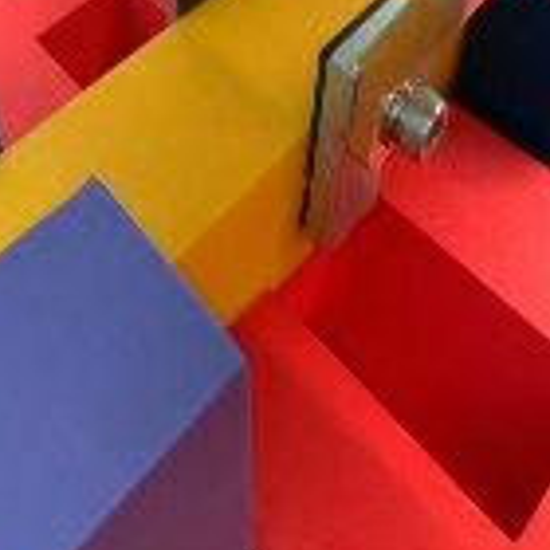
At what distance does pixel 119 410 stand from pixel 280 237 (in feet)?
0.241

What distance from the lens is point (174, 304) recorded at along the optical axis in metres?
0.069

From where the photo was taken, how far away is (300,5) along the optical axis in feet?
0.445

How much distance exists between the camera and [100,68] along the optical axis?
20.8cm

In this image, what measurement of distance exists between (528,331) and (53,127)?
0.104 metres

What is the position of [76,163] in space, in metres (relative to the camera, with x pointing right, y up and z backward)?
(-0.037, 0.016, -0.112)

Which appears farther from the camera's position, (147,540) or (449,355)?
(449,355)

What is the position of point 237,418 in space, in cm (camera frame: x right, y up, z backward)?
(-0.4, -1.2, -7.0)

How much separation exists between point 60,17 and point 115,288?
142 mm

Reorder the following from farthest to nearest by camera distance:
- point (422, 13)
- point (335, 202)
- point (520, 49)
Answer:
point (520, 49)
point (335, 202)
point (422, 13)

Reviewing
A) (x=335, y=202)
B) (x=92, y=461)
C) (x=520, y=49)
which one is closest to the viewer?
(x=92, y=461)

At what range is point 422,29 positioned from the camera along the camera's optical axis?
105 mm

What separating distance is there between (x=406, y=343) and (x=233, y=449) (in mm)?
102

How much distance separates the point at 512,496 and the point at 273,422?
0.247ft

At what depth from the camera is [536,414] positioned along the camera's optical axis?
14.5 centimetres

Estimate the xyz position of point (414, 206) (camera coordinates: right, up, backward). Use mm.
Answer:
(33, 12, -151)

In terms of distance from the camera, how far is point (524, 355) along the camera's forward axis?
5.51 inches

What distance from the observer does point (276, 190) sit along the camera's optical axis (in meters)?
0.121

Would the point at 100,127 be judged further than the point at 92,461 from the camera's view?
Yes

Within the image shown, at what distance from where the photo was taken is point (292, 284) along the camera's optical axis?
0.154 m

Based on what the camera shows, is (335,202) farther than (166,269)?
Yes

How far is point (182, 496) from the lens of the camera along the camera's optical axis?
0.225 ft
